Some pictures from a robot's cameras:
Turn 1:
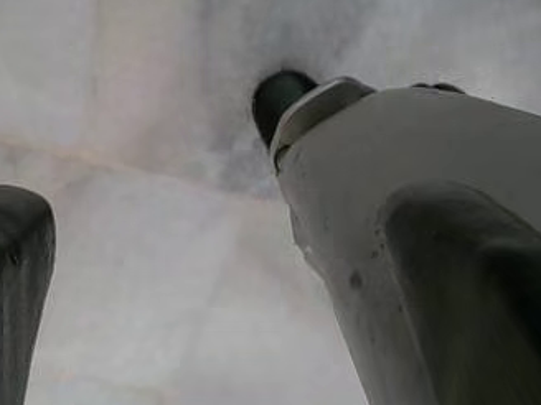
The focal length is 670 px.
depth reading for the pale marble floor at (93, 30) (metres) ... 0.597
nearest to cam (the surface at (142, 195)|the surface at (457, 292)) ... surface at (457, 292)
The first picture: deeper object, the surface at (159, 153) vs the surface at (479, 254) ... surface at (159, 153)
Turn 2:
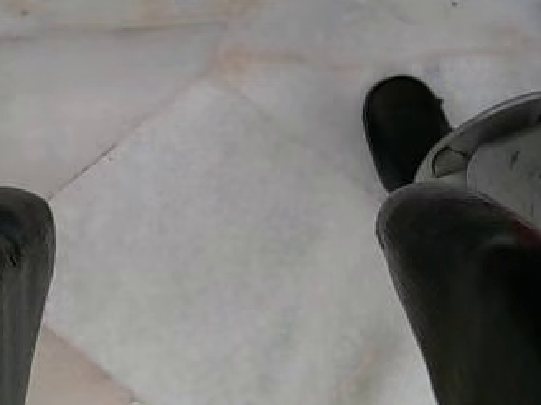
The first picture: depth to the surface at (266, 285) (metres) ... 0.672
